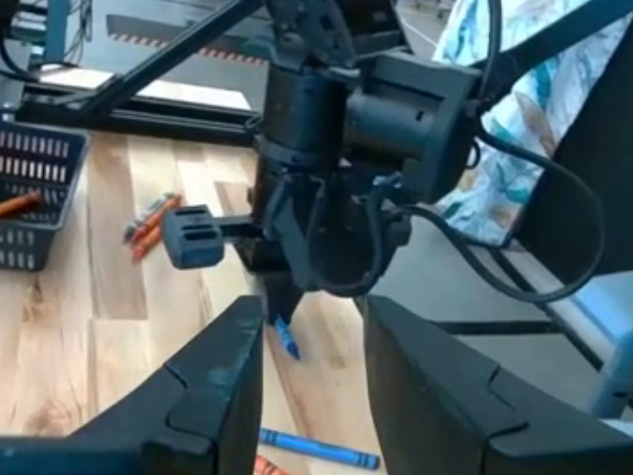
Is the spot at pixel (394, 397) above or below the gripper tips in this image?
below
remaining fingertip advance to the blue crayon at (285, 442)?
19.9 centimeters
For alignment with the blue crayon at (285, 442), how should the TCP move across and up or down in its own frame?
0.1 centimeters to the right and 19.8 centimeters down
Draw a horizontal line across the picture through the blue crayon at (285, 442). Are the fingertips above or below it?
above
